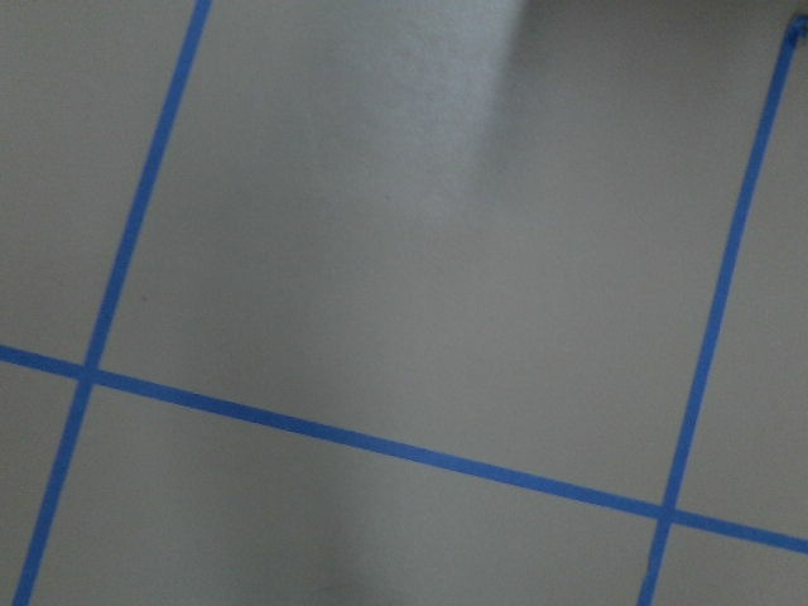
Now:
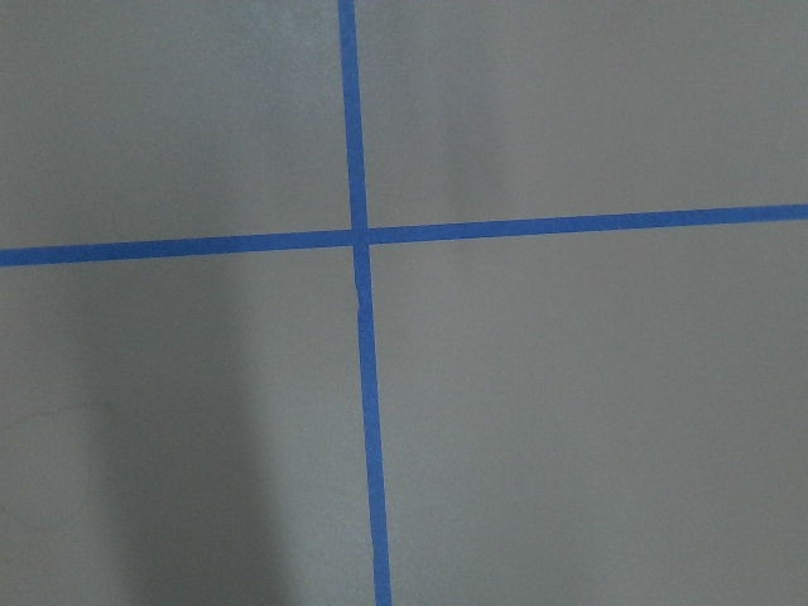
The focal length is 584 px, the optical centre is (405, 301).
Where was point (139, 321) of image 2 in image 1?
[464, 530]
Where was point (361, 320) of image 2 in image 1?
[644, 586]
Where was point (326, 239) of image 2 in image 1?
[637, 508]
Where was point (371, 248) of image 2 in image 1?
[672, 526]
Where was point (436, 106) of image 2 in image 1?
[760, 424]
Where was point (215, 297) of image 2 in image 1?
[531, 529]
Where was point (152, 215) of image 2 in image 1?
[504, 445]
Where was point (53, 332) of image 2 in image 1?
[392, 518]
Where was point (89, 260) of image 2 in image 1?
[441, 467]
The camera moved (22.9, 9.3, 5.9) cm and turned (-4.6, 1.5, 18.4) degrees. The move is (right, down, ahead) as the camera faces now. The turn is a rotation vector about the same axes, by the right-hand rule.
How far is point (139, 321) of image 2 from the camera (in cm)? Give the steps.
Same point in image 1: (464, 530)
Lens distortion: small
With the camera's turn undone = (464, 530) rotated by (4.6, -1.5, -18.4) degrees = (507, 451)
Parallax in x = 507 − 139 = 368 px
Pixels from centre = 507 − 405 = 102 px
Depth = (focal length × move right − pixels from centre × move ahead) ÷ parallax = (584 × 22.9 − 102 × 5.9) ÷ 368 = (13373.6 − 601.8) ÷ 368 = 12771.8 ÷ 368 = 34.7 cm
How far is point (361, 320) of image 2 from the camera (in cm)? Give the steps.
Same point in image 1: (644, 586)
Lens distortion: small
With the camera's turn undone = (644, 586) rotated by (4.6, -1.5, -18.4) degrees = (687, 445)
Parallax in x = 687 − 361 = 326 px
Pixels from centre = 687 − 405 = 282 px
Depth = (focal length × move right − pixels from centre × move ahead) ÷ parallax = (584 × 22.9 − 282 × 5.9) ÷ 326 = (13373.6 − 1663.8) ÷ 326 = 11709.8 ÷ 326 = 35.9 cm
